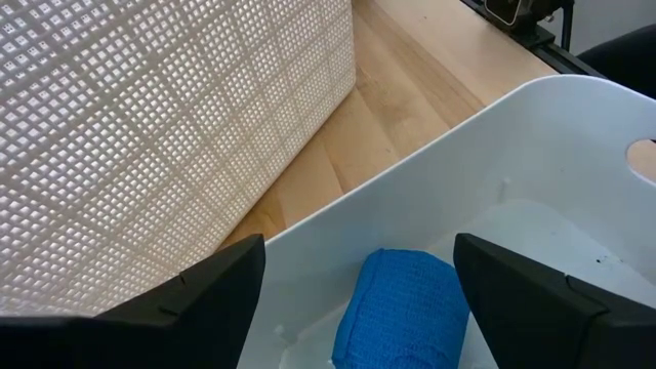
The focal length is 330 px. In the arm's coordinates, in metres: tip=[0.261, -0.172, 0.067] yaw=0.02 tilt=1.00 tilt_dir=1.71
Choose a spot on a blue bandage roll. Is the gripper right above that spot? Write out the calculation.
Blue bandage roll: pixel (399, 306)
Going straight down, the gripper lands at: (373, 288)
Error right in the image ≈ 0.010 m
Error up in the image ≈ -0.009 m
Image right, in the arm's axes = (cos(yaw), sin(yaw)) = (cos(0.02), sin(0.02)) = (1.000, 0.020)
Image up, in the arm's axes = (-sin(yaw), cos(yaw)) = (-0.020, 1.000)
Move = error right × image right + error up × image up = 0.010 × (1.000, 0.020) + (-0.009) × (-0.020, 1.000) = (0.010, -0.009) m
Goal = tip + move = (0.261, -0.172) + (0.010, -0.009) = (0.271, -0.181) m
Length of the move = √(0.010² + (-0.009)²) = 0.013 m
Lined up (within 0.02 m)? 0.013 < 0.02, so yes
